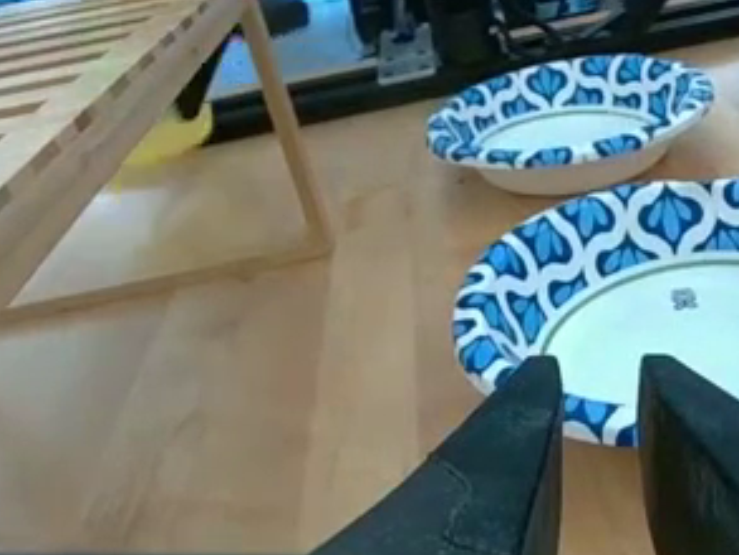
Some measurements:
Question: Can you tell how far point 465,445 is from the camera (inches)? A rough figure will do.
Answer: 3

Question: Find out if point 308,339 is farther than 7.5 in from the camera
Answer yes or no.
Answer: yes

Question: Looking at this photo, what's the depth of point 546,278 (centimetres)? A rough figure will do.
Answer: 36

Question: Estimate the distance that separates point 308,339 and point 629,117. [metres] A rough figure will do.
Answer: 0.26

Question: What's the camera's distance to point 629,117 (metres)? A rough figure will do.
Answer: 0.52

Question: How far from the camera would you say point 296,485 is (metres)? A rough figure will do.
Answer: 0.34

